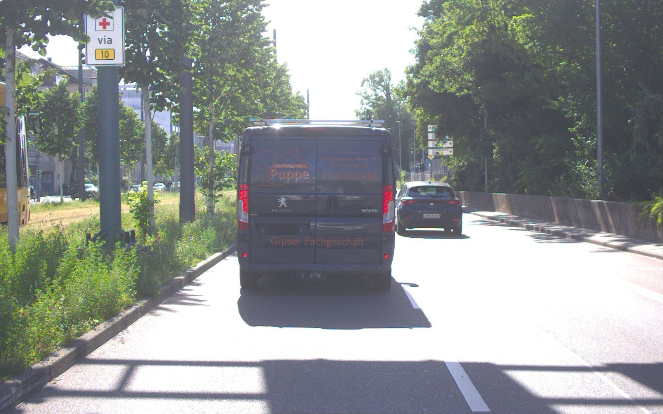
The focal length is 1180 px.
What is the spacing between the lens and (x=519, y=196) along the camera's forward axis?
48344mm

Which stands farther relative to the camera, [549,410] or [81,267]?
[81,267]

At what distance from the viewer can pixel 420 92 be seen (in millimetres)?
69976

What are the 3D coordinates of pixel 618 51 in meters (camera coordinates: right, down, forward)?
(8.45, -4.40, 34.55)

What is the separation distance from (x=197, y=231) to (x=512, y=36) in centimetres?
2453

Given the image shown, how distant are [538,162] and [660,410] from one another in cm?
4011

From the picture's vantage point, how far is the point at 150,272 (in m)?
13.8

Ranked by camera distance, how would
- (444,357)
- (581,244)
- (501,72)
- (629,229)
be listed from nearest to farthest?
(444,357) → (581,244) → (629,229) → (501,72)

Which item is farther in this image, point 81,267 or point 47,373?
point 81,267

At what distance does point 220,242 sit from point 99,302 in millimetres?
10872

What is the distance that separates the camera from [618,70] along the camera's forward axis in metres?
34.7

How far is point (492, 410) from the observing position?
25.4 ft

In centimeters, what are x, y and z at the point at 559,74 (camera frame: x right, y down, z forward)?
(842, -468, 4324)

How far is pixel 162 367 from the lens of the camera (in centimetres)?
938

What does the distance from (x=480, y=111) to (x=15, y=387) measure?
6239cm

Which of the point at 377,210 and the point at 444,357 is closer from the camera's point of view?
the point at 444,357

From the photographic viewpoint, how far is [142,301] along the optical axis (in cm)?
1273

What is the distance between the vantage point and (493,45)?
162ft

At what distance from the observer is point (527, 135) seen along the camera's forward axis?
47.9 metres

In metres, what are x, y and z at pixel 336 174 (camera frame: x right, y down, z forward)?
(0.09, -0.35, 14.41)

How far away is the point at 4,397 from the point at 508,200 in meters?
45.4

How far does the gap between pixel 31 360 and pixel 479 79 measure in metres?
48.2

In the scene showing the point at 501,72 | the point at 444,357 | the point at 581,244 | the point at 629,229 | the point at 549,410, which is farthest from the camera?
the point at 501,72
